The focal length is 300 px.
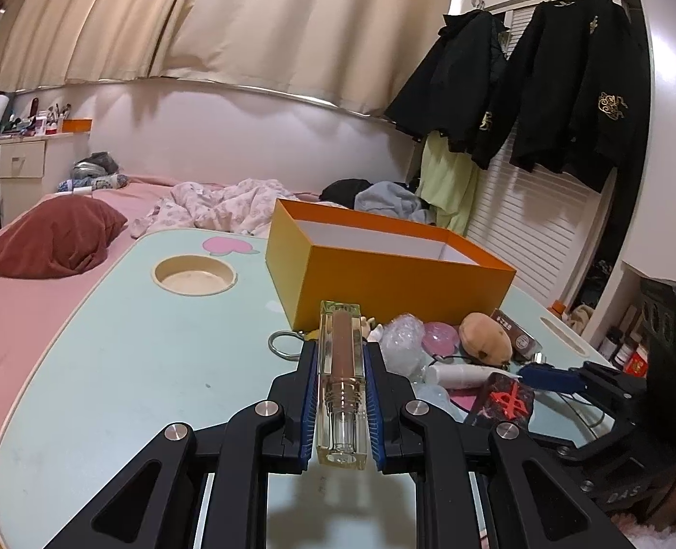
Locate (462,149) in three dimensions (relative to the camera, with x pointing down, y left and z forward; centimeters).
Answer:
(-48.7, -48.3, 101.2)

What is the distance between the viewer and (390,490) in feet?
0.370

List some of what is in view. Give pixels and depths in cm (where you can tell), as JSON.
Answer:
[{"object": "clear rectangular lip gloss tube", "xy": [340, 377]}, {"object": "orange box", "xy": [388, 285], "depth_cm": 23.3}]

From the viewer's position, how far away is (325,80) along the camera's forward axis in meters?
1.283

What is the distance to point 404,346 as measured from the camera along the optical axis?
7.18 inches

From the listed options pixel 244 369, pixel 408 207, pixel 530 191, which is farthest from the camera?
pixel 408 207

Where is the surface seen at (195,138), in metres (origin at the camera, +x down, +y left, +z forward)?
(-0.704, 0.738, 1.304)

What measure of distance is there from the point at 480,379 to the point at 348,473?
11.8 centimetres

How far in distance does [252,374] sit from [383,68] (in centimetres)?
165.9

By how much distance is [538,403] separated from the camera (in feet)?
0.619

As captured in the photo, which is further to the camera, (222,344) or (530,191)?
(530,191)

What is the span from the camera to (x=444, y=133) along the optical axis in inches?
43.97

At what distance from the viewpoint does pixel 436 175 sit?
4.024ft

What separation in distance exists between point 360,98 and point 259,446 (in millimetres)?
1639

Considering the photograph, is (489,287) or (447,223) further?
(447,223)

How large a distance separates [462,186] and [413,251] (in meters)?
0.948

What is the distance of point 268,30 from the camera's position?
3.573ft

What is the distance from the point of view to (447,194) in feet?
3.856
